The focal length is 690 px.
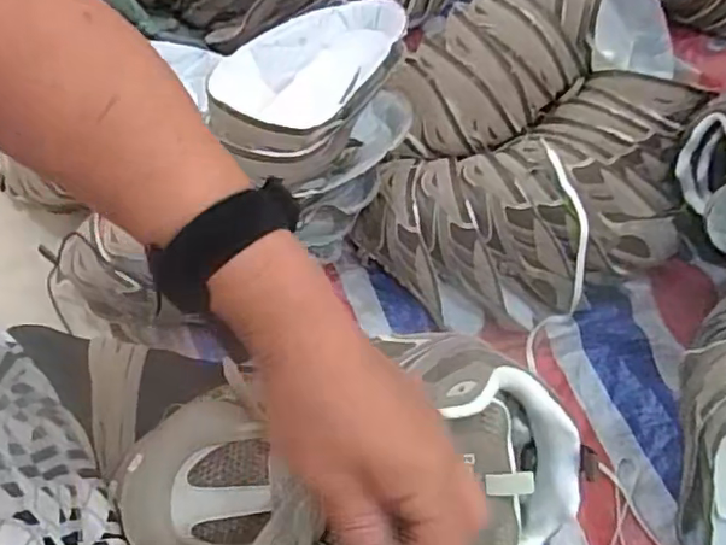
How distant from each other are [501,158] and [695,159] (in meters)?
0.251

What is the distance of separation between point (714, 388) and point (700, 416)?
29mm

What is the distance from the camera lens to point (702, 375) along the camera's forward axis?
0.674 meters

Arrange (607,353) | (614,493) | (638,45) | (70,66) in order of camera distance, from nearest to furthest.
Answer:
(70,66) → (614,493) → (607,353) → (638,45)

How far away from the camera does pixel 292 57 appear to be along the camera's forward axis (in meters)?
0.783

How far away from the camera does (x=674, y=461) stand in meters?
0.814

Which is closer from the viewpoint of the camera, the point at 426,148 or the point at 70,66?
the point at 70,66

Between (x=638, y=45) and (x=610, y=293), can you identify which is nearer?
(x=610, y=293)

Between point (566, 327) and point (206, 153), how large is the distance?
0.682 m

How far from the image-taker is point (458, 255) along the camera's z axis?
81.3 centimetres

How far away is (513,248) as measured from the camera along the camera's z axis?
32.34 inches

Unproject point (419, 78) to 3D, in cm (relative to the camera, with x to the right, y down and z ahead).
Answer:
(6.4, -22.5, 83.1)

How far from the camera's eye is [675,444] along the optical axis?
0.823 metres

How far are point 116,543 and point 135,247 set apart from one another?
446mm

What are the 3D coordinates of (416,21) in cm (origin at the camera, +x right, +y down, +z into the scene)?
(7.7, -37.2, 106.3)

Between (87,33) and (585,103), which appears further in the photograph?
(585,103)

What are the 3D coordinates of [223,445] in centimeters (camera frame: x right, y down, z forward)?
(-7.6, 9.4, 36.0)

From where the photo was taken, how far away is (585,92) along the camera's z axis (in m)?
0.904

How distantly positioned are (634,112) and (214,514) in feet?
2.409

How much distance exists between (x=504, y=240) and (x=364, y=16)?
0.982 feet

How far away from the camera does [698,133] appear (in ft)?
2.868

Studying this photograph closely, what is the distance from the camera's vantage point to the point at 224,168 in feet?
0.915

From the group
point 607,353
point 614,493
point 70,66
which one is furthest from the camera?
point 607,353
